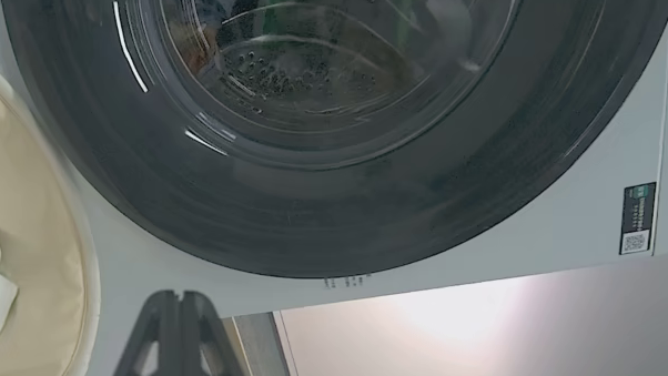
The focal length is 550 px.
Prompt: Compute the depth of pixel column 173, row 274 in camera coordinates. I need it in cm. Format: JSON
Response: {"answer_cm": 55.0}

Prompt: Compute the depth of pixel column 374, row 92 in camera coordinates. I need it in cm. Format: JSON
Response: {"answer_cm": 50.8}

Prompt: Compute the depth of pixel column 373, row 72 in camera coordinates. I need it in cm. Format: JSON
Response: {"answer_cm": 50.6}

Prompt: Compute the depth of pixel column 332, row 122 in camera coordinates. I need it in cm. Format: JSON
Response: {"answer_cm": 51.6}

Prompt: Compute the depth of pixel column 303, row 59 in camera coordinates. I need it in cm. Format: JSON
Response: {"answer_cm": 52.3}

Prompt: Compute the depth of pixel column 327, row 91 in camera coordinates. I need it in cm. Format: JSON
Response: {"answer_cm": 51.9}

